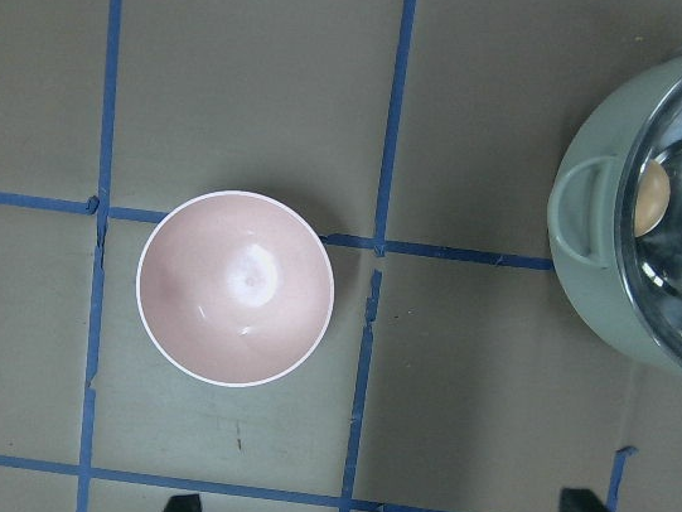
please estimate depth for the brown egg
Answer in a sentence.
In camera coordinates, the brown egg has a depth of 0.416 m.

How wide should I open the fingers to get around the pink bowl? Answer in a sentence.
The physical width of the pink bowl comes out to 0.148 m.

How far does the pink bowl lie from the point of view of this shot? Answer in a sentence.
The depth of the pink bowl is 0.498 m.

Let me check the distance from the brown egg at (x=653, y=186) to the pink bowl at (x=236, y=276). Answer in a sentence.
The brown egg at (x=653, y=186) and the pink bowl at (x=236, y=276) are 0.328 m apart.

